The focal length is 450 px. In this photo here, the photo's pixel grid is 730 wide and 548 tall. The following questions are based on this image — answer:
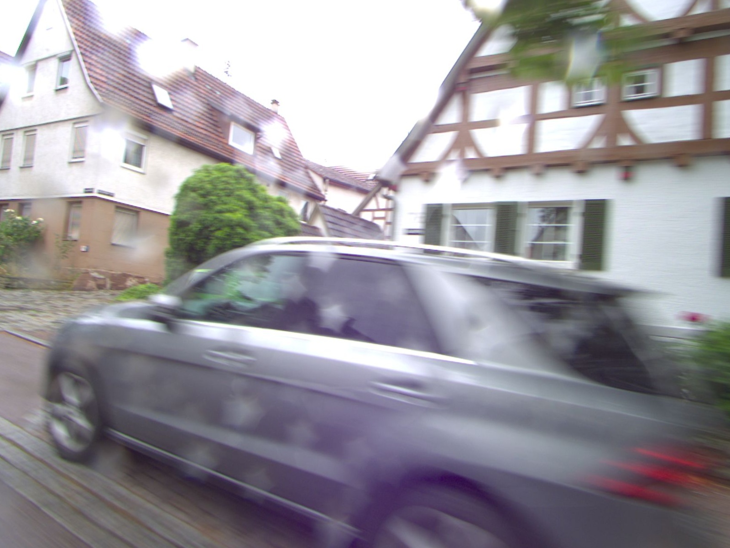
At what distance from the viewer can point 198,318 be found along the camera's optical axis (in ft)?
9.68

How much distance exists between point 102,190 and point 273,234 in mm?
6805

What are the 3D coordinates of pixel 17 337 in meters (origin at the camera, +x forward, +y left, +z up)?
(7.25, 5.74, -1.01)

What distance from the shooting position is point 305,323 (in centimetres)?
237

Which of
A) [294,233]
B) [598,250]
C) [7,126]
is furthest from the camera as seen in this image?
[7,126]

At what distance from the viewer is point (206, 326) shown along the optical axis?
9.10 ft

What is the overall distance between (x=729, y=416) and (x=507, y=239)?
15.8 feet

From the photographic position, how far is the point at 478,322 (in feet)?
6.78

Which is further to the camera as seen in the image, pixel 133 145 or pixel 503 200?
pixel 133 145

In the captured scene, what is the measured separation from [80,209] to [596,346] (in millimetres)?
17608

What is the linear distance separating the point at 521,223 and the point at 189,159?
13658 mm

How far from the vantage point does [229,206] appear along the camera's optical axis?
1154cm

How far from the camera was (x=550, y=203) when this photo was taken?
9.17m

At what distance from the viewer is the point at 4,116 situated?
696 inches

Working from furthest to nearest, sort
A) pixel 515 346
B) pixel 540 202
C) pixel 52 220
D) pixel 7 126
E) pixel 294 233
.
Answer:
pixel 7 126
pixel 52 220
pixel 294 233
pixel 540 202
pixel 515 346

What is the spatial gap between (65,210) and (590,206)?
640 inches

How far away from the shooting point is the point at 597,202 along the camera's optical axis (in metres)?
8.69

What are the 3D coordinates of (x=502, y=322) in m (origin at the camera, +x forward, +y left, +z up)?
(2.03, -0.62, -0.21)

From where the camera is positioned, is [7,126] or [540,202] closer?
[540,202]

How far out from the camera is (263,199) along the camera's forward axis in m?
12.6

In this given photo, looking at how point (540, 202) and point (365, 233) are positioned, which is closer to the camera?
point (540, 202)

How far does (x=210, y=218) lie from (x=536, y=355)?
417 inches

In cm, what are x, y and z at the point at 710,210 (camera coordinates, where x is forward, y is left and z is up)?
(792, -592, 104)
